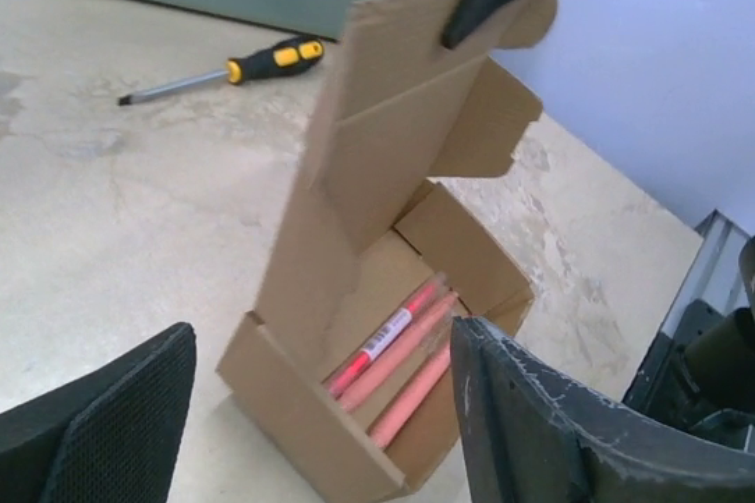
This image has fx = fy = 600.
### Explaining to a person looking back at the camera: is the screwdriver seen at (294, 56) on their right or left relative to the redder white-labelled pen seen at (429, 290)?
right

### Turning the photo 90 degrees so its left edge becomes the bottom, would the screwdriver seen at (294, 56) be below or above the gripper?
below

